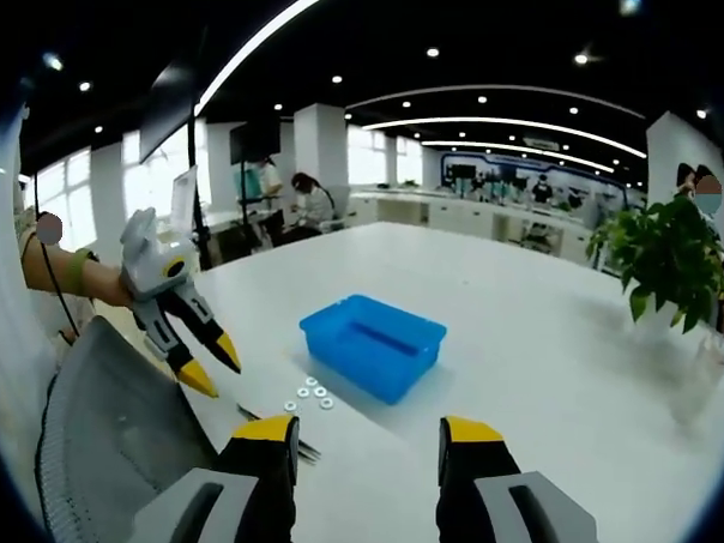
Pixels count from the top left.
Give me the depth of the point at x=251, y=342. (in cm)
37.3

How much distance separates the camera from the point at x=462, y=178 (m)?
5.097

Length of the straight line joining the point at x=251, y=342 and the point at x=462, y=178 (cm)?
575.8

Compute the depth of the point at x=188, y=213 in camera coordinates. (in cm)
70.1

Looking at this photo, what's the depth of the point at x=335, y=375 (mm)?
307

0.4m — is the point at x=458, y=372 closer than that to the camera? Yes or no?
Yes

